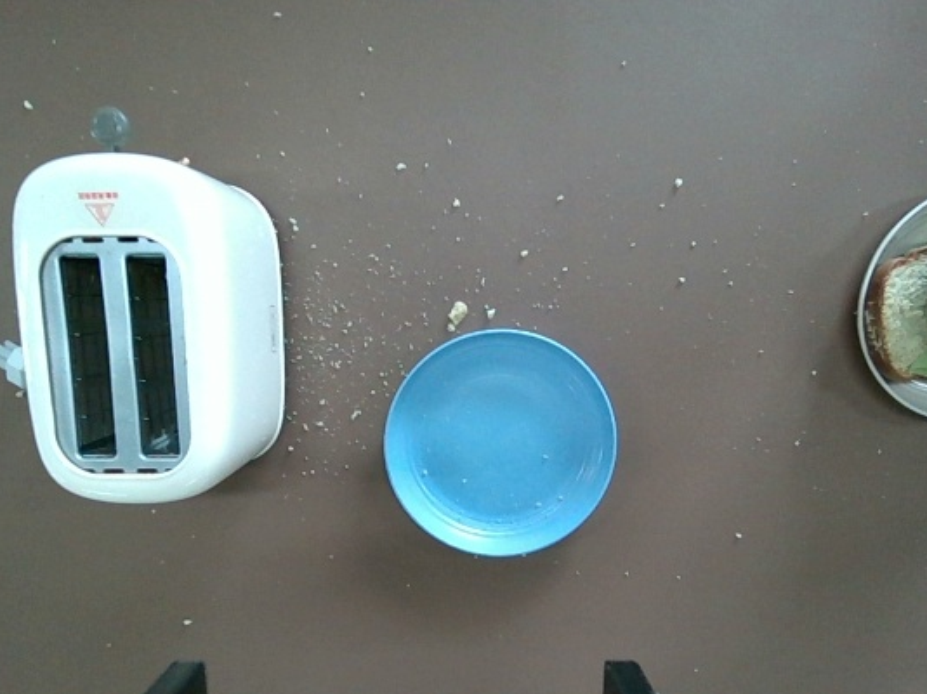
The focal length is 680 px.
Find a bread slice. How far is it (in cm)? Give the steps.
Location: (908, 320)
Edge pixels: (902, 257), (913, 361)
Apparent size = √((913 − 902)² + (361 − 257)²) = 105 px
Actual size ≈ 8.5 cm
Distance = focal length × actual size ÷ apparent size = 680 × 8.5 ÷ 105 = 55.0 cm
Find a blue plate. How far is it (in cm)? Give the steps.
Location: (500, 441)
Edge pixels: (384, 443), (615, 443)
Apparent size = 615 − 384 = 231 px
Actual size ≈ 19.7 cm
Distance = focal length × actual size ÷ apparent size = 680 × 19.7 ÷ 231 = 58.0 cm
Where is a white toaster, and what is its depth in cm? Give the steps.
Location: (150, 280)
Edge pixels: (138, 155), (138, 502)
Apparent size = 502 − 155 = 347 px
Actual size ≈ 21.6 cm
Distance = focal length × actual size ÷ apparent size = 680 × 21.6 ÷ 347 = 42.3 cm
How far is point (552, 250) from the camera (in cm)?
56.7
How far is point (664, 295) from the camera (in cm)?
57.4
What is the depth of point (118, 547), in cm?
61.3
